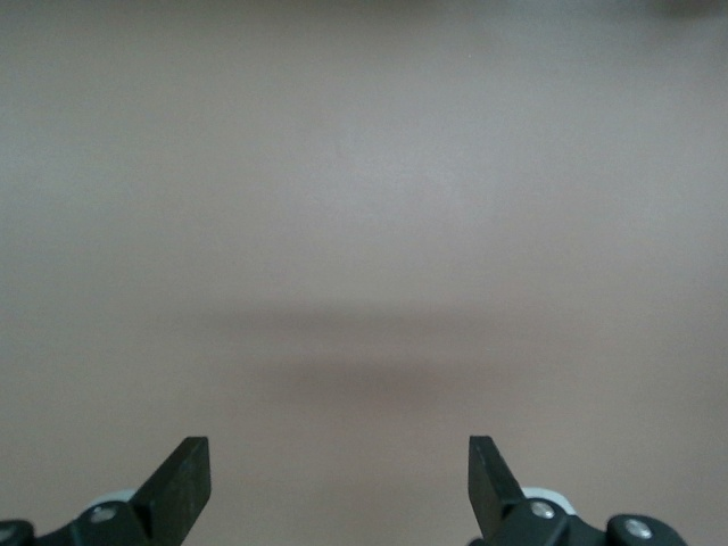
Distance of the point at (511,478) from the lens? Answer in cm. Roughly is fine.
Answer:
12
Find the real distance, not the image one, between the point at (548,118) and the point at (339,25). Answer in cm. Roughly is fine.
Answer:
27
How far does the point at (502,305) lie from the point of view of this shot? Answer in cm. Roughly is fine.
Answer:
55
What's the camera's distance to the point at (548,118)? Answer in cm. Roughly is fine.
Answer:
53
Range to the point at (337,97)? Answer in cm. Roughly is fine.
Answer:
53
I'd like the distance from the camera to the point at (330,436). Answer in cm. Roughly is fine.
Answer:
57
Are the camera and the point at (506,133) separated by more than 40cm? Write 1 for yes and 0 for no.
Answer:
1
